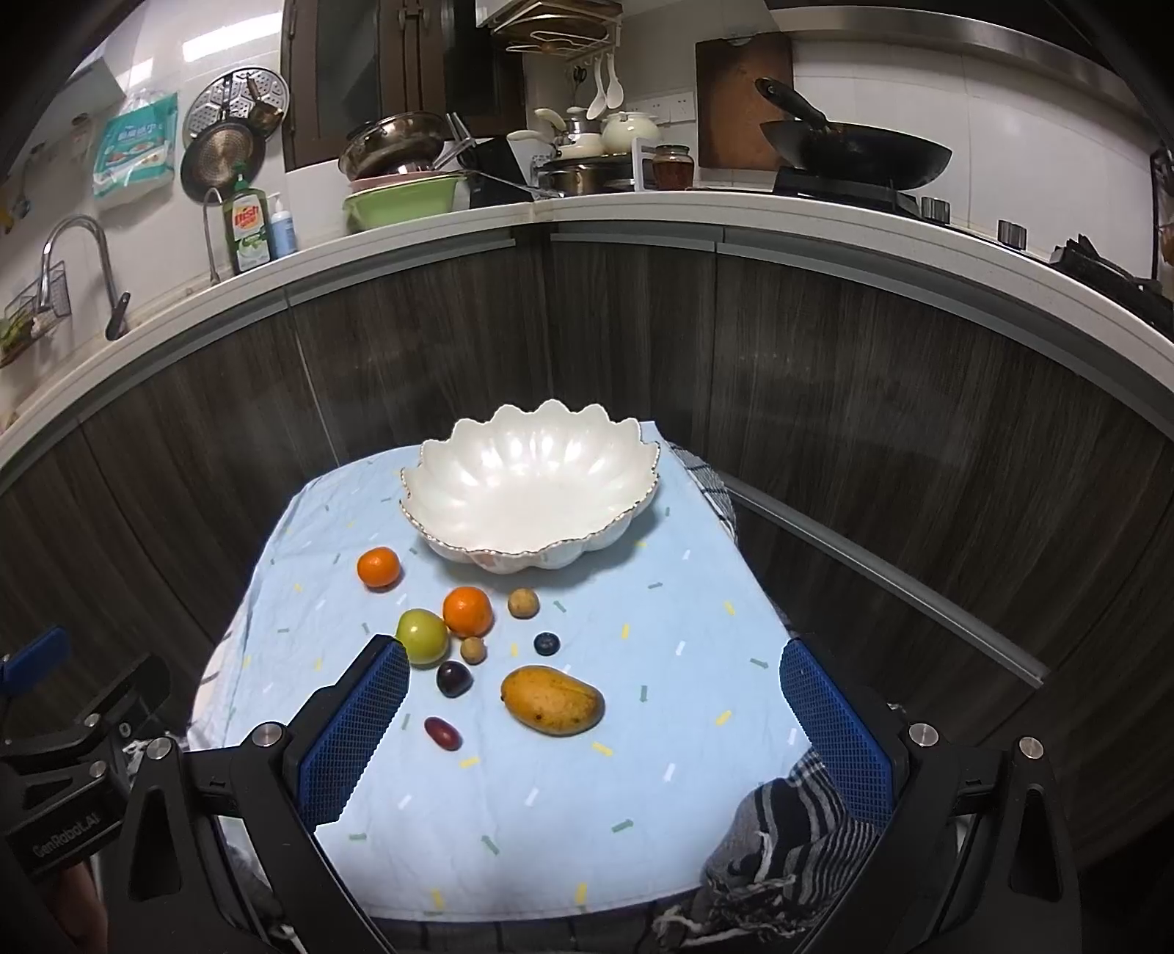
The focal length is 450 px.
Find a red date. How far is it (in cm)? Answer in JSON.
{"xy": [442, 733], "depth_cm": 29.3}
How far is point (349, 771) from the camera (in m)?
0.072
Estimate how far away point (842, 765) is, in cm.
7.1
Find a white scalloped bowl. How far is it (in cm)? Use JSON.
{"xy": [548, 485], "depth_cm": 55.1}
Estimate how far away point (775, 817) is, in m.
0.207
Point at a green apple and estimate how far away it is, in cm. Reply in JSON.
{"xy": [422, 630], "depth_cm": 34.2}
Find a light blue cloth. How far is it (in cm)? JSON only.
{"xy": [523, 823], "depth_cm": 24.7}
